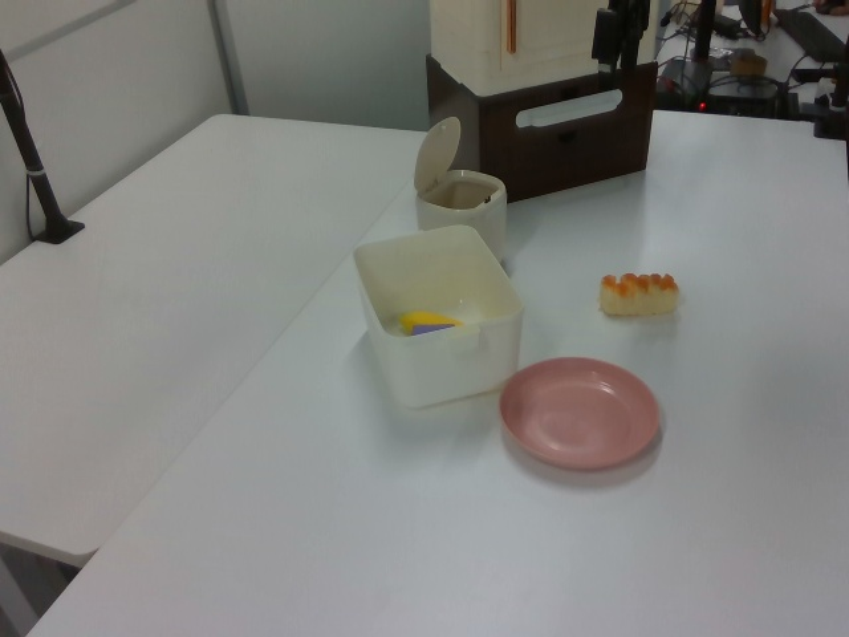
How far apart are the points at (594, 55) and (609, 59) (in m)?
0.020
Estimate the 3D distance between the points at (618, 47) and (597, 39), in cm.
3.8
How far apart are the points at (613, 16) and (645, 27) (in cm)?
14.0
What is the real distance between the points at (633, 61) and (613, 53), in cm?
11.4
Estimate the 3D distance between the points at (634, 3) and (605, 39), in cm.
8.3
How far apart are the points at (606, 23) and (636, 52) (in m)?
0.132
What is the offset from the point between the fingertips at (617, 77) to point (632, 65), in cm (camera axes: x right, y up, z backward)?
2.6, 2.4, -2.5
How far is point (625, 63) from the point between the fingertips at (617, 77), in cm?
4.3
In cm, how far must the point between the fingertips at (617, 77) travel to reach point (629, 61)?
4.4
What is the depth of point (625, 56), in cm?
112.2
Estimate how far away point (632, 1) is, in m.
1.031
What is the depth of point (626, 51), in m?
1.117
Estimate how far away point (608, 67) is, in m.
1.039
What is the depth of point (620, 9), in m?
1.010
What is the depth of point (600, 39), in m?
1.009
